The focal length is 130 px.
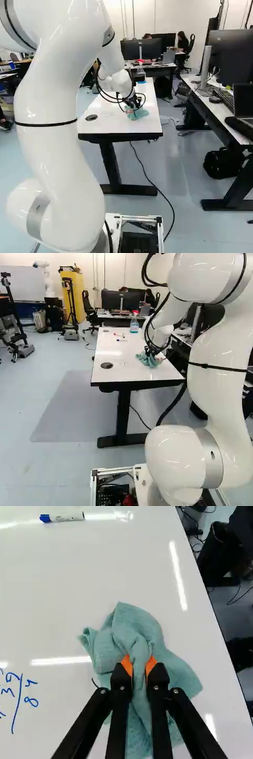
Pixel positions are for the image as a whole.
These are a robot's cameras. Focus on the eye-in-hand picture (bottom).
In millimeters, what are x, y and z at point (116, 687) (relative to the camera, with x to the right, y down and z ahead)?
(-9, 55, 123)

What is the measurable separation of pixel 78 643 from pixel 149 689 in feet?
0.544

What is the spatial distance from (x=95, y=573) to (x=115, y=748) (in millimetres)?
311

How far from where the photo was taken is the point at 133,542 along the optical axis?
333 mm

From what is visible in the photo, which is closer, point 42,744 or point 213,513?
point 42,744

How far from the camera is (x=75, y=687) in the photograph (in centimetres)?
21.4

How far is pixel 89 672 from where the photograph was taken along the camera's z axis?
0.726 ft

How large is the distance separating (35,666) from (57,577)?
0.636 feet

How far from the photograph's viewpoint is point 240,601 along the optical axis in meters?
1.129

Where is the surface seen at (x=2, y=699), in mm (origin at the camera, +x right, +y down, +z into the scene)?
(-202, 110, 215)

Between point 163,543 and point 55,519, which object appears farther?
point 55,519

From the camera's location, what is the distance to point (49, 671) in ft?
0.743

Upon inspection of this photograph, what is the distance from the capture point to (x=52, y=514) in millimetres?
372

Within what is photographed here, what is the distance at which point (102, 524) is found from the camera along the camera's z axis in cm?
36.4

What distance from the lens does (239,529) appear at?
1.886 ft

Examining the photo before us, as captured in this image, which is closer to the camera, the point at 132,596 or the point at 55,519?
the point at 132,596

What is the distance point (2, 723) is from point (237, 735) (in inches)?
14.54
